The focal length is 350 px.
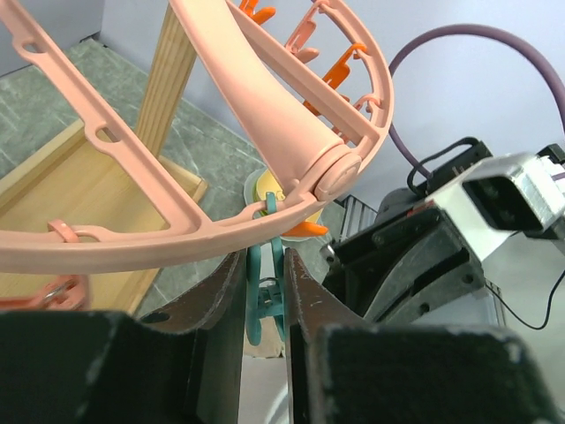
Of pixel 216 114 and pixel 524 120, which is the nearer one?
pixel 524 120

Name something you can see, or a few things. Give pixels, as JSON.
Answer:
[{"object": "teal clip", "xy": [264, 284]}]

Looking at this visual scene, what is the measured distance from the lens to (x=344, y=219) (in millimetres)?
851

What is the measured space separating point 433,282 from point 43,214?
0.527 m

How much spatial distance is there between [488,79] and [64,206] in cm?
76.1

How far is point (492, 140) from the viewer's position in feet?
2.317

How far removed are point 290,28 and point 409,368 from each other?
2.427 ft

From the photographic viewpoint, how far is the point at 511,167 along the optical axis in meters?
0.191

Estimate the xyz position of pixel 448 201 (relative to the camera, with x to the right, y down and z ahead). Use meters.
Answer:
(0.110, -0.008, 0.226)

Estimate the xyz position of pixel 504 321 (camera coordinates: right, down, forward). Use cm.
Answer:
(55.3, 26.7, 84.6)

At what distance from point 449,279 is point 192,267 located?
446 millimetres

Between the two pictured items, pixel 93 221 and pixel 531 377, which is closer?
pixel 531 377

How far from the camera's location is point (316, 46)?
68.0 centimetres

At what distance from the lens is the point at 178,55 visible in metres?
0.431

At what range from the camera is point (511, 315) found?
83.7 cm

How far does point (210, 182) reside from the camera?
0.700 m

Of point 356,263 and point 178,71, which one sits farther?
point 178,71

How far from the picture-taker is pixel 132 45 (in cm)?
78.0
